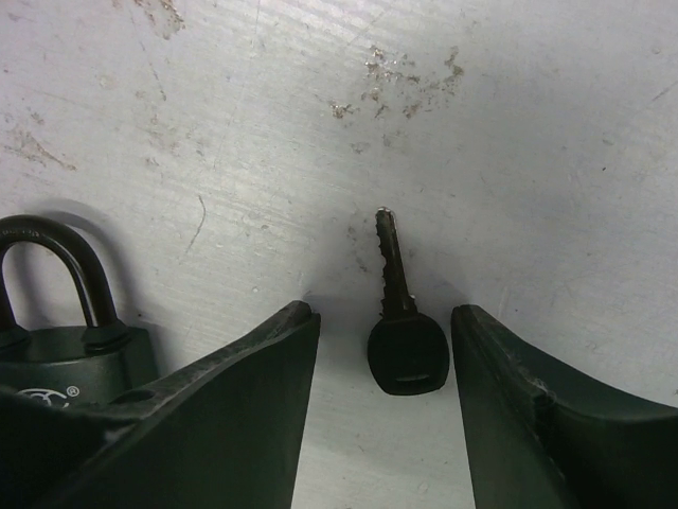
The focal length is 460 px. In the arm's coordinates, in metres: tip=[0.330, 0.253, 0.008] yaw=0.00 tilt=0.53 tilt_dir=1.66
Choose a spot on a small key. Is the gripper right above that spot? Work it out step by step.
Small key: pixel (409, 361)
Where the gripper would land: (382, 310)
Error right in the image ≈ 0.009 m
Error up in the image ≈ -0.014 m
Image right, in the arm's axes = (cos(yaw), sin(yaw)) = (cos(0.00), sin(0.00)) = (1.000, 0.000)
Image up, in the arm's axes = (-sin(yaw), cos(yaw)) = (0.000, 1.000)
Move = error right * image right + error up * image up = 0.009 * (1.000, 0.000) + (-0.014) * (0.000, 1.000) = (0.009, -0.014) m
Goal = tip + move = (0.330, 0.253) + (0.009, -0.014) = (0.339, 0.239) m
Distance to move = sqrt(0.009^2 + (-0.014)^2) = 0.017 m
Lined up (within 0.02 m)? 0.017 < 0.02, so yes
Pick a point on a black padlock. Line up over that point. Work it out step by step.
Black padlock: pixel (66, 365)
Where the gripper would land: (382, 310)
Error right in the image ≈ -0.092 m
Error up in the image ≈ -0.009 m
Image right, in the arm's axes = (cos(yaw), sin(yaw)) = (cos(0.00), sin(0.00)) = (1.000, 0.000)
Image up, in the arm's axes = (-sin(yaw), cos(yaw)) = (0.000, 1.000)
Move = error right * image right + error up * image up = -0.092 * (1.000, 0.000) + (-0.009) * (0.000, 1.000) = (-0.092, -0.009) m
Goal = tip + move = (0.330, 0.253) + (-0.092, -0.009) = (0.238, 0.244) m
Distance to move = sqrt((-0.092)^2 + (-0.009)^2) = 0.092 m
Lined up before moving (within 0.02 m)? 0.092 >= 0.02, so no
